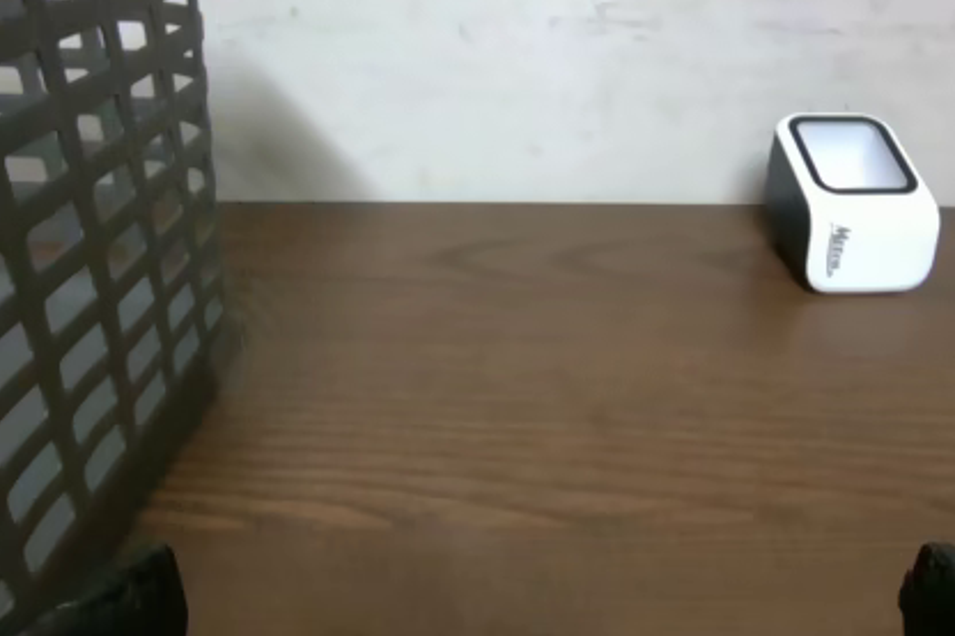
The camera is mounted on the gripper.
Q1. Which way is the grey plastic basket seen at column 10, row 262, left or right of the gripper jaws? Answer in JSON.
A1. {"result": "left"}

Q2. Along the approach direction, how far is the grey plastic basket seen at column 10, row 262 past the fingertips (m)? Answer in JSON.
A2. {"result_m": 0.116}

